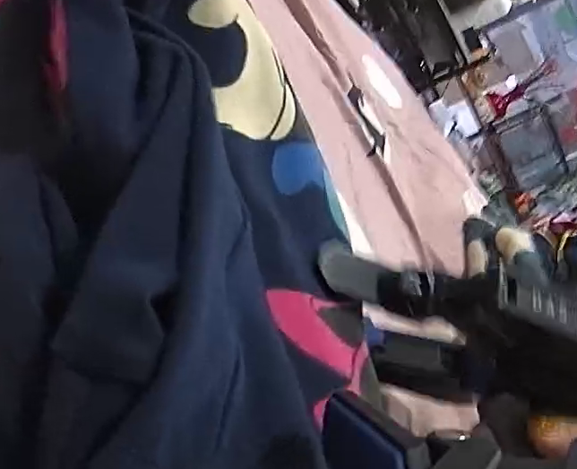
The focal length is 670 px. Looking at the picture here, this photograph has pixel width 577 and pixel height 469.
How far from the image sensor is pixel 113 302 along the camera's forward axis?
0.129 m

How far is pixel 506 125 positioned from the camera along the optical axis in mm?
3987

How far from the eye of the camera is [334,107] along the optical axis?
52.9cm

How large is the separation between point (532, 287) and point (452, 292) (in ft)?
0.108

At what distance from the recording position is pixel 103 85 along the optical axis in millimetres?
159

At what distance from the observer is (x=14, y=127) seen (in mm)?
164

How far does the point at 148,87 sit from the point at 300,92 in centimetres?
31.5

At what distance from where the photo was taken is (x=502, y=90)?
3993 mm

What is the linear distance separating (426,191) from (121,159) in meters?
0.512

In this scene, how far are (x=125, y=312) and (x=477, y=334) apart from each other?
0.561 ft

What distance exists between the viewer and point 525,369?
26.9 cm

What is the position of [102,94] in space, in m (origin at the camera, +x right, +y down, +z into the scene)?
(-0.045, -0.035, 0.158)

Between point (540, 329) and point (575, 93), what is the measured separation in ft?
13.677

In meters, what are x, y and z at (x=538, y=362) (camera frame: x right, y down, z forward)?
(0.107, 0.052, 0.263)

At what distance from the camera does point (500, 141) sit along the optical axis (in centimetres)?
402.3

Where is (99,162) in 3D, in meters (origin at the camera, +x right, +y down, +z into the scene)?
(-0.045, -0.017, 0.153)

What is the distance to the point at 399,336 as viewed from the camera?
11.93 inches
